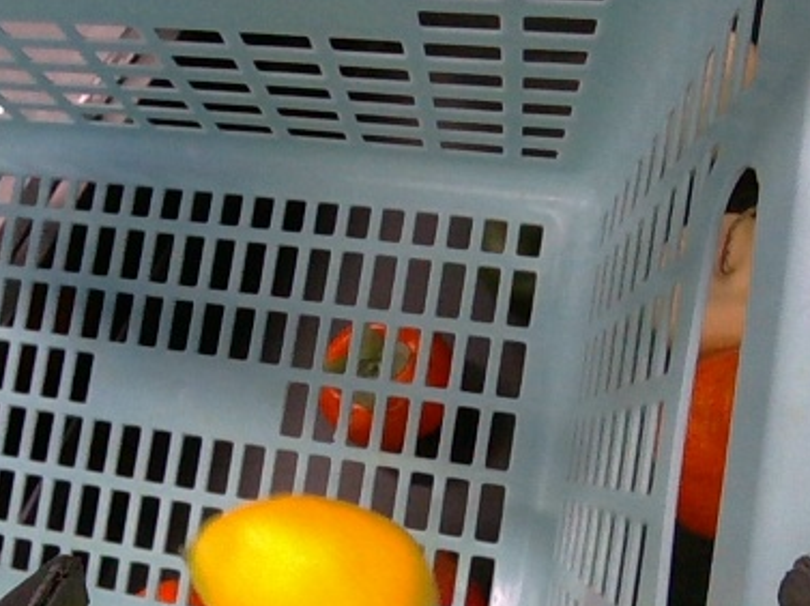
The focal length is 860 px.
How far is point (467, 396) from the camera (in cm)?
34.8
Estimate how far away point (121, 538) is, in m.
0.376
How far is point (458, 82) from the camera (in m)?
0.280
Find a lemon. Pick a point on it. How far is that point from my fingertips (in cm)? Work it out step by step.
Where the fingertips would meet: pixel (424, 591), depth ≈ 10.0 cm
Lemon: pixel (316, 581), depth ≈ 28.4 cm
Ahead = object depth - fingertip depth = 28.4 - 10.0 = 18.4 cm
Right of the fingertips ≈ -2.1 cm
Down from the fingertips ≈ 3.8 cm
Straight-line distance = √(ahead² + right² + down²) = √(18.4² + (-2.1)² + 3.8²) = 18.9 cm
